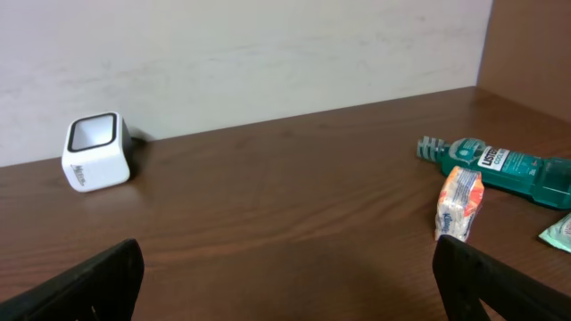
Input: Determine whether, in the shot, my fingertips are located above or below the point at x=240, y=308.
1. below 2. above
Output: 2.
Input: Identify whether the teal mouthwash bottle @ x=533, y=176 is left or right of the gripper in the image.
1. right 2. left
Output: 1.
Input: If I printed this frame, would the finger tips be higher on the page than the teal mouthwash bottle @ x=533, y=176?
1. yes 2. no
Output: 2.
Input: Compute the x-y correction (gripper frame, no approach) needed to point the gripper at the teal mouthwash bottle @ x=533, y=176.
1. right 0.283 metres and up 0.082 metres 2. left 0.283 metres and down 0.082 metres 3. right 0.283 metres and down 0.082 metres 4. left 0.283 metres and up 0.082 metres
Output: 3.
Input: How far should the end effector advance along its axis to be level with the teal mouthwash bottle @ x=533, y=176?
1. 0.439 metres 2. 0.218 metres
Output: 2.
